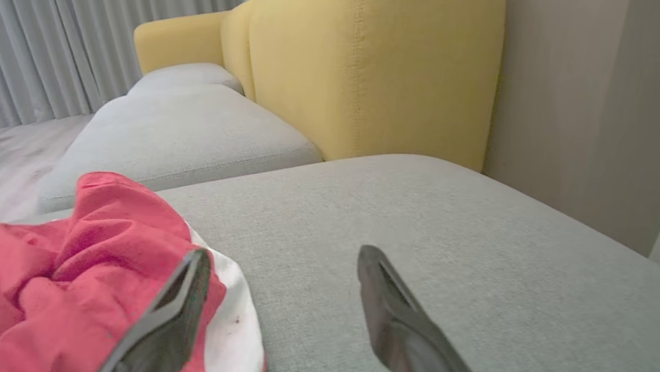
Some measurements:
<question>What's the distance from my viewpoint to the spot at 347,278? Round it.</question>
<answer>~29 cm</answer>
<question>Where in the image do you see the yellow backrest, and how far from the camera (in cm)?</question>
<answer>374,50, 66 cm</answer>
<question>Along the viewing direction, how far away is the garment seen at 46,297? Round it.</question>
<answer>~17 cm</answer>
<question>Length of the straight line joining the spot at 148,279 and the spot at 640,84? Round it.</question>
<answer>~74 cm</answer>
